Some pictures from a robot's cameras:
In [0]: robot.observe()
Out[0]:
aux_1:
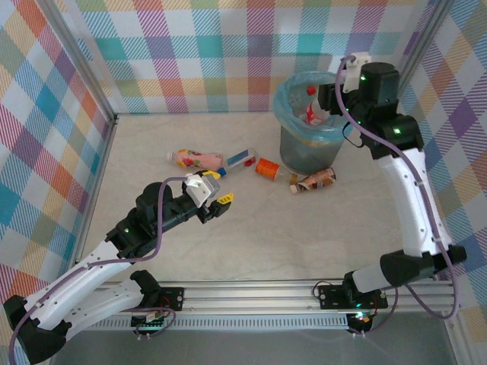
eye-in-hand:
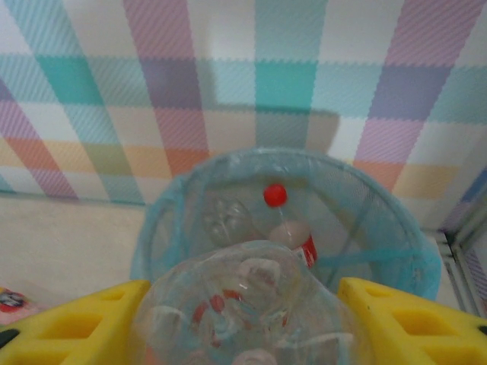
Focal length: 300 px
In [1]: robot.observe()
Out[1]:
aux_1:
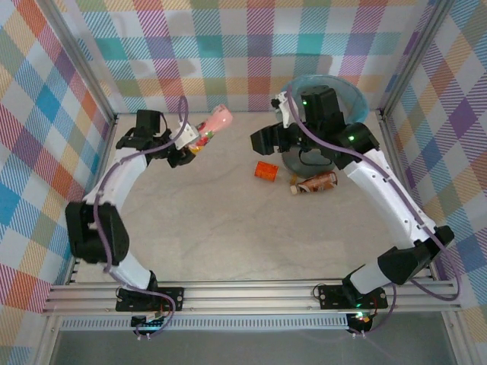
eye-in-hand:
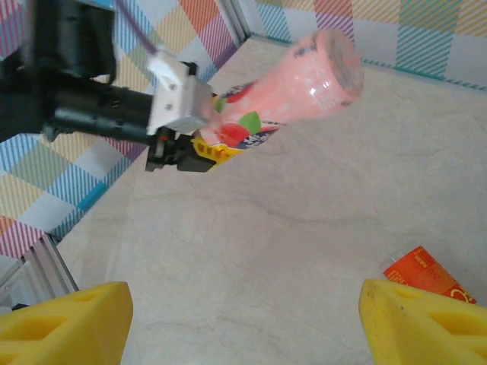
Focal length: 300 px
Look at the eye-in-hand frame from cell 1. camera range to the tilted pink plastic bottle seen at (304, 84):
230mm
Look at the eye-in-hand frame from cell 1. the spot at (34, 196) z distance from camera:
665mm
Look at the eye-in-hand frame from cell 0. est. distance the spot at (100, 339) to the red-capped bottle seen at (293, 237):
385mm
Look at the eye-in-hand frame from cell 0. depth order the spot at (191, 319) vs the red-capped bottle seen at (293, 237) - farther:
The red-capped bottle seen at (293, 237)
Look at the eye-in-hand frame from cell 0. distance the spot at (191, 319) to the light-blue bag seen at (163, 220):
239mm
